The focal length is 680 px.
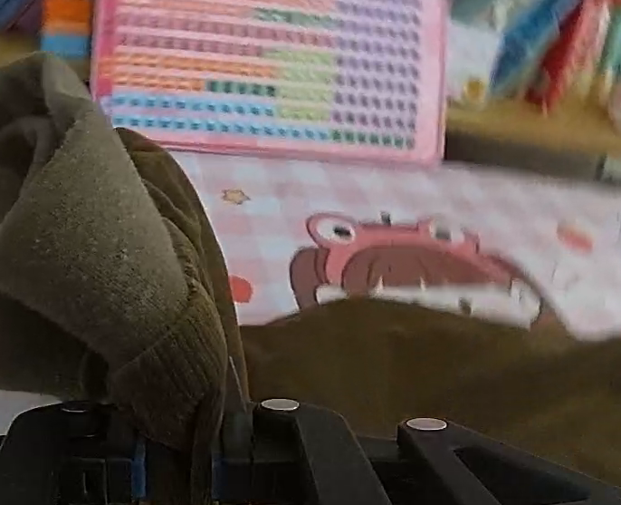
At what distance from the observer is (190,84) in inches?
20.27

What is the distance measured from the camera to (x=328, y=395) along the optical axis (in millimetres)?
296

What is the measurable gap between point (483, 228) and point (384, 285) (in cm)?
14.5

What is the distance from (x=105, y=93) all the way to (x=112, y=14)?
6.3 centimetres

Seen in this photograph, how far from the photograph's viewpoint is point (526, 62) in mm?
694

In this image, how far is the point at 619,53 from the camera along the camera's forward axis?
30.73 inches

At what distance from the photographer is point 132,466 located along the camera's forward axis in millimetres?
96

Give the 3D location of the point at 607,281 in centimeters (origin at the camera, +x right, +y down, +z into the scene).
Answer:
(24.6, 2.6, 52.0)

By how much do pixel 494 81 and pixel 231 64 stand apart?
0.319 metres

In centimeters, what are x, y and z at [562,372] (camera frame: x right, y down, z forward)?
(14.3, 6.7, 35.9)

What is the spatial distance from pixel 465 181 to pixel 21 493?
0.572m

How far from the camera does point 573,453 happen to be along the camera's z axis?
323 mm

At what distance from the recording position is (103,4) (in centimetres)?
47.9

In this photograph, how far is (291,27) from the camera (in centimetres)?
53.9

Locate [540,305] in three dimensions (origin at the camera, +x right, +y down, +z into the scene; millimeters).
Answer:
(165, 39, 464)

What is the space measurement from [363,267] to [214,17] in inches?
9.18

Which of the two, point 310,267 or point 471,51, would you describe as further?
point 471,51

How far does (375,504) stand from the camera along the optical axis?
7.7 centimetres

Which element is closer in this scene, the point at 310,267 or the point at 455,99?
the point at 310,267

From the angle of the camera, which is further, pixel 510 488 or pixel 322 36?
pixel 322 36

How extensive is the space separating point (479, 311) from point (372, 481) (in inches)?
14.62

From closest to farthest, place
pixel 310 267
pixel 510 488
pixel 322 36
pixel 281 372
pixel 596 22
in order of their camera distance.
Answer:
1. pixel 510 488
2. pixel 281 372
3. pixel 310 267
4. pixel 322 36
5. pixel 596 22

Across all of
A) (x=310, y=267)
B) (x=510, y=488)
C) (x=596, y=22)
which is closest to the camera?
(x=510, y=488)
